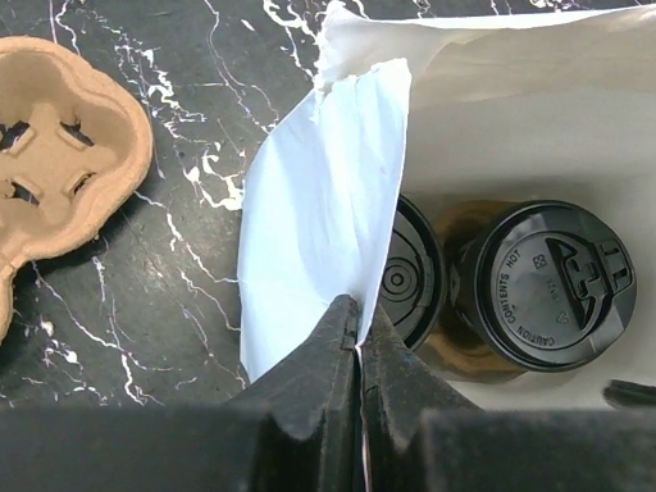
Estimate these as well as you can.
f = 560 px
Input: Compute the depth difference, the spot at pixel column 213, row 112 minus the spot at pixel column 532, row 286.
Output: The spot at pixel column 213, row 112 is farther by 9.5 centimeters.
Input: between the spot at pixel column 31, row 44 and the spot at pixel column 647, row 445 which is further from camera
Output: The spot at pixel column 31, row 44 is further.
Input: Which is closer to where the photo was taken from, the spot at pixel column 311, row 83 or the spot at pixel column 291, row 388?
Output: the spot at pixel column 291, row 388
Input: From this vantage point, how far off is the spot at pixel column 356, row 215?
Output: The spot at pixel column 356, row 215 sits about 13.2 centimeters away.
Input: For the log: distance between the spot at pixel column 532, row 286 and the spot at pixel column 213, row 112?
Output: About 22.7 centimeters.
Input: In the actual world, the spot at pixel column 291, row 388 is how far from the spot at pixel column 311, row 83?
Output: approx 32.4 centimeters
